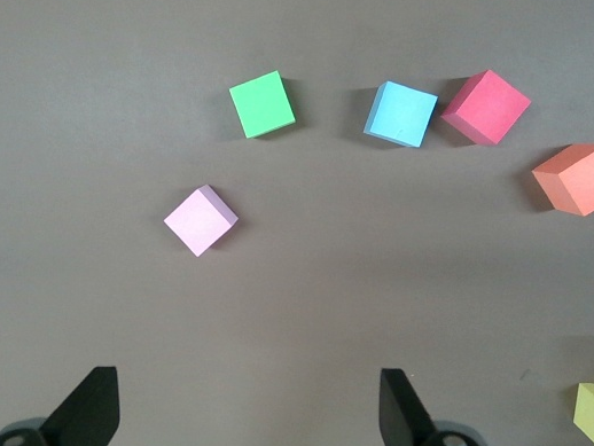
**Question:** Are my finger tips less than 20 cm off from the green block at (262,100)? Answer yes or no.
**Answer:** No

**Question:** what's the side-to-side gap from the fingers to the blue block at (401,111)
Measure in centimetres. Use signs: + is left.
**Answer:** -15.3

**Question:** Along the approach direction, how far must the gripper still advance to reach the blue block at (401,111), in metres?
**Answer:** 0.359

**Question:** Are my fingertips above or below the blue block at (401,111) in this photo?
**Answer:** Below

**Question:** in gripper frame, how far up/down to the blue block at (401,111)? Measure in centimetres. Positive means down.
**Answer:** -16.2

